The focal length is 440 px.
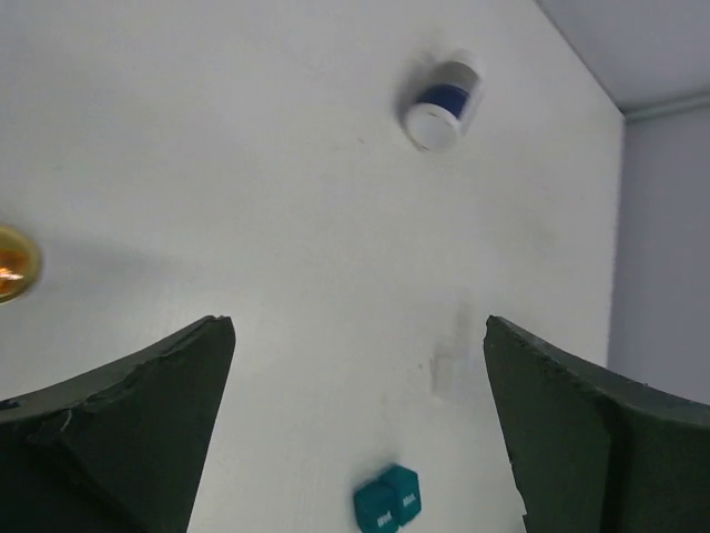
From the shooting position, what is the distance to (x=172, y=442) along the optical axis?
0.338ft

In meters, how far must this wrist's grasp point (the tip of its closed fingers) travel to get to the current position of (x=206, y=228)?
0.16

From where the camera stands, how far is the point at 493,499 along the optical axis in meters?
0.50

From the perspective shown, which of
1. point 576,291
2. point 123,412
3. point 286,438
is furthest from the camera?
point 576,291

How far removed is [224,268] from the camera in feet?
0.90

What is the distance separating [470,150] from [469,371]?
23.3 centimetres

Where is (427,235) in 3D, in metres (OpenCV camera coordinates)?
(0.068, -0.033, 0.410)

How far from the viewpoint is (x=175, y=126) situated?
25.4 centimetres

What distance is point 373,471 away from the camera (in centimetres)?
36.6

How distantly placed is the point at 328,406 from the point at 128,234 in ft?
0.62

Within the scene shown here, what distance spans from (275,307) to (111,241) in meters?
0.11

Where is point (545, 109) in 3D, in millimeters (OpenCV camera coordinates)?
(251, -214, 572)

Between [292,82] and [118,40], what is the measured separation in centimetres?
11.3

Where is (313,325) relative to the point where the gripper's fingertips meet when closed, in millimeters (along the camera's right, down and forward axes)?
(-31, 23, 174)

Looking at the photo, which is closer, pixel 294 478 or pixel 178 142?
pixel 178 142

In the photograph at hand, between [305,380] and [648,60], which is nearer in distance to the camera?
[305,380]

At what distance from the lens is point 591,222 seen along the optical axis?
67.9 cm

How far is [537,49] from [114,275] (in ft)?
1.86

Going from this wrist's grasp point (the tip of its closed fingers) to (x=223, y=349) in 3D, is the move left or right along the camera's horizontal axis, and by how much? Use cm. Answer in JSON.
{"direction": "left", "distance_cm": 4.2}

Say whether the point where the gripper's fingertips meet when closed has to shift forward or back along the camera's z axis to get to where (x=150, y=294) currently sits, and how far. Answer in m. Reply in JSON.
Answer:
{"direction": "forward", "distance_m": 0.097}

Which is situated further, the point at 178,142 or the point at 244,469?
the point at 244,469

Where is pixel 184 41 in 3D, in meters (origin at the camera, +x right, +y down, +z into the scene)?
(-0.102, -0.137, 0.257)

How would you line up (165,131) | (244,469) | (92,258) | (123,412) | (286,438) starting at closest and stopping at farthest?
(123,412) < (92,258) < (165,131) < (244,469) < (286,438)

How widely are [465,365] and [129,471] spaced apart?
406mm

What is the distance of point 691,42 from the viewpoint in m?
0.63

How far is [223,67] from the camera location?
27.3 centimetres

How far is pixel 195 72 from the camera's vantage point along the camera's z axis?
0.858 feet
